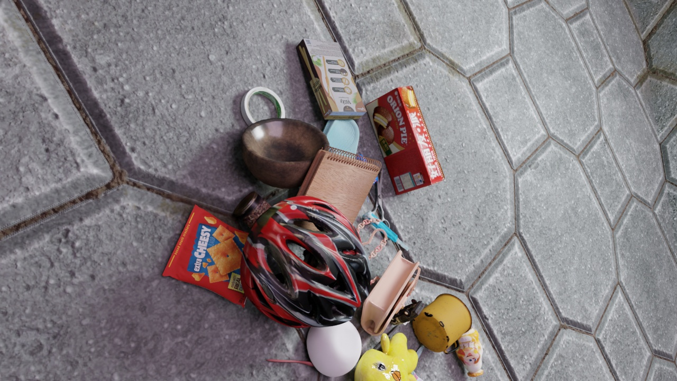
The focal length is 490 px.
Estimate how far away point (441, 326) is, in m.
1.04
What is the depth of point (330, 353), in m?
0.89
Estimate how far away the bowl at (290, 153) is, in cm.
90.8
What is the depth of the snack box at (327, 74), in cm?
107.8
